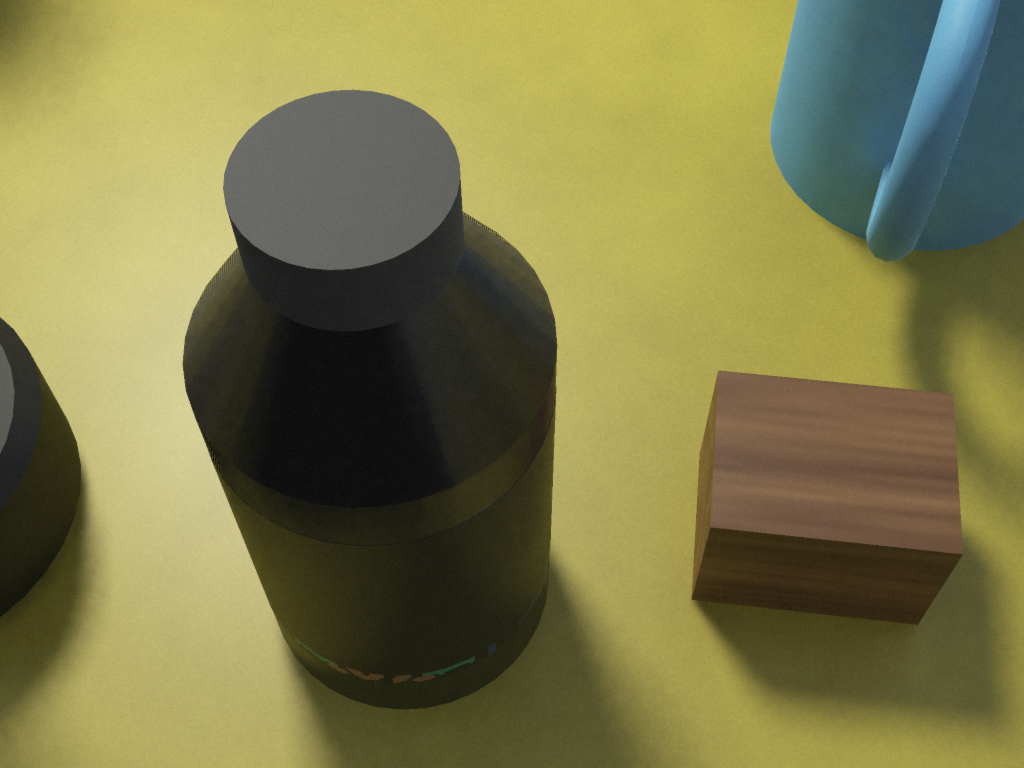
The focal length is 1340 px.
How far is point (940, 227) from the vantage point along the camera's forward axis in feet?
1.011

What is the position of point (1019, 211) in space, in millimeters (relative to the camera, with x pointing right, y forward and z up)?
(119, 313, 40)

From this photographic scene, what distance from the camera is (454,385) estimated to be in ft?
0.598

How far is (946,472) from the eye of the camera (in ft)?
0.809

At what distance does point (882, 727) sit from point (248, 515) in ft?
0.425

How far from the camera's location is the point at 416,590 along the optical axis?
0.692 ft

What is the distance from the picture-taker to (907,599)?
25.6 cm

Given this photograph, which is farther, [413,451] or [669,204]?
[669,204]

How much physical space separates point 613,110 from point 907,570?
148 mm

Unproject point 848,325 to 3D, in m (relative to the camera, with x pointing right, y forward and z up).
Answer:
(0.077, 0.304, 0.013)

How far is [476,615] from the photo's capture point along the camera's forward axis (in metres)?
0.228

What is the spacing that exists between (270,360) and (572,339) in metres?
0.132

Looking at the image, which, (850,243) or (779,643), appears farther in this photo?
(850,243)

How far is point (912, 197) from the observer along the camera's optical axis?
250mm

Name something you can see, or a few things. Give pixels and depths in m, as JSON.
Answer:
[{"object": "block", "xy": [826, 498], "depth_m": 0.244}, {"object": "mug", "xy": [868, 106], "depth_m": 0.287}]

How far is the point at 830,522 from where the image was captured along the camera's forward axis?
0.791 ft

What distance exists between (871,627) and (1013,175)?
0.352ft

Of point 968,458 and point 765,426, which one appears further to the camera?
point 968,458
